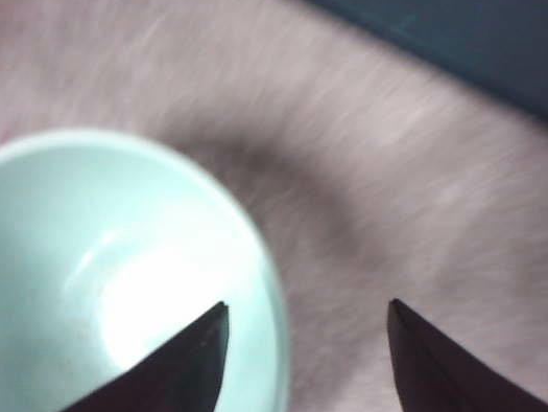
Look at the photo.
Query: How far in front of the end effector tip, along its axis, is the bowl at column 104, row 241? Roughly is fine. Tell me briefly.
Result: Approx. 57 mm.
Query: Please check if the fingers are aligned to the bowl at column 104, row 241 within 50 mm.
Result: no
